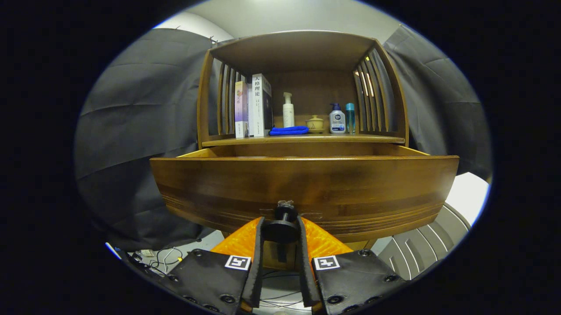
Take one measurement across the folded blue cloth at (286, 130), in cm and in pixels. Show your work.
Actual size ≈ 13.6 cm
Edge pixels: (270, 132), (308, 129)
Size in the image = √((308 − 270)² + (132 − 129)²) = 38 px
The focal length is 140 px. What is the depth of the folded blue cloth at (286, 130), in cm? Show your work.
Distance = focal length × actual size ÷ size in the image = 140 × 13.6 ÷ 38 = 50.1 cm
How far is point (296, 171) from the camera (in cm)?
14.4
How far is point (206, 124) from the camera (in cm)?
36.0
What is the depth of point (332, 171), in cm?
13.9
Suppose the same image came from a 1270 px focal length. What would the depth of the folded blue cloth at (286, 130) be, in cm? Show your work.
Distance = focal length × actual size ÷ size in the image = 1270 × 13.6 ÷ 38 = 454.5 cm
